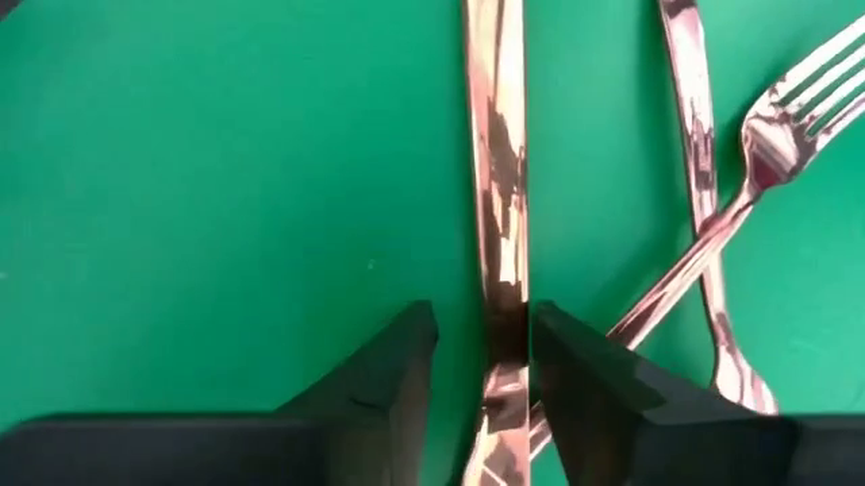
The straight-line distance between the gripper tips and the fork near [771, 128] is 79 millimeters.
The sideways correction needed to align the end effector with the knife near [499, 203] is 3 millimeters to the right.
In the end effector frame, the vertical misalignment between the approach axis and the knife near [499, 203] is 32 millimeters up.
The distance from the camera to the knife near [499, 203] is 91 millimeters.
